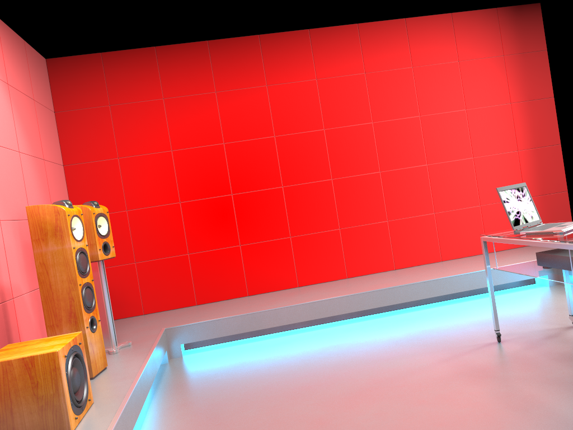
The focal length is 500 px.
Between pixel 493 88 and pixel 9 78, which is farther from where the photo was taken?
pixel 493 88

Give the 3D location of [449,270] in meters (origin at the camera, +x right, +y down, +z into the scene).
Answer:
(1.49, 0.50, 4.53)

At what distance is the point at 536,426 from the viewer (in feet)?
6.73

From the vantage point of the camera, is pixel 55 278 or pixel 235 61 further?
pixel 235 61

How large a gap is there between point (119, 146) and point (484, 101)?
3.68 m

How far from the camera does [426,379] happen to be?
2725 mm

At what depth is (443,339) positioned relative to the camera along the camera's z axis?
3.38 m

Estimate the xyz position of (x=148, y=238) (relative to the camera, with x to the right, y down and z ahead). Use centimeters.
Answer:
(-131, 23, 471)

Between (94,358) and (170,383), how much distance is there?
0.64 meters

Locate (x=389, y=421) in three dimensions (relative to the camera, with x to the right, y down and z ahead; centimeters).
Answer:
(48, 96, 231)

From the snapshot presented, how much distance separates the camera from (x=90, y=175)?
464 cm

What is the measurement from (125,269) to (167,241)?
0.47 metres

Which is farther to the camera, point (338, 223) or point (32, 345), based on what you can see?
point (338, 223)

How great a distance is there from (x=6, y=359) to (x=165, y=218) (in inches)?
107

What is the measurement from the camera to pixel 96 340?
296cm

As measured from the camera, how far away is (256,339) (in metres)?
4.15

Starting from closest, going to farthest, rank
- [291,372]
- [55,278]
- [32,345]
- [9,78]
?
[32,345]
[55,278]
[291,372]
[9,78]

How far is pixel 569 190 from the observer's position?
522 cm

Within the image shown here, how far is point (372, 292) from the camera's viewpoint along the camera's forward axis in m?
4.16

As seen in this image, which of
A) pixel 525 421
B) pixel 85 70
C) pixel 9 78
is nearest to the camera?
pixel 525 421

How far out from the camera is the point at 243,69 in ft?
15.8

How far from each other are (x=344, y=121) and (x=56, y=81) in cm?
275

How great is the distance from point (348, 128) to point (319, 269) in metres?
1.43
